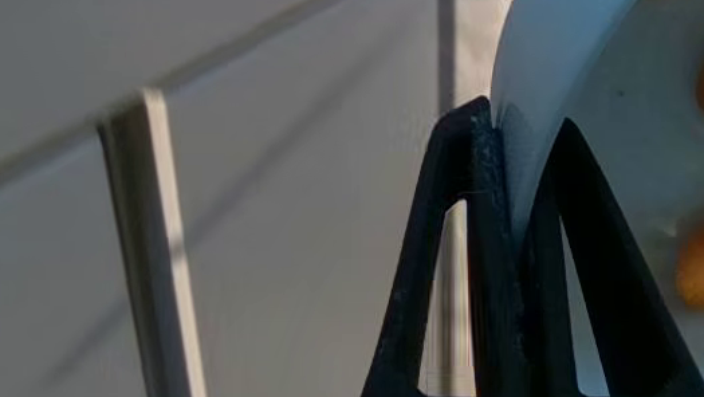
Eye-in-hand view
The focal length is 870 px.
pixel x=205, y=93 z distance from camera: 13.6 inches
direct distance pixel x=42, y=323–pixel x=138, y=23: 4.0 inches
depth to pixel x=335, y=374: 21.4 inches
pixel x=42, y=323 depth estimate: 11.0 inches
camera range to pixel x=563, y=8: 4.6 inches
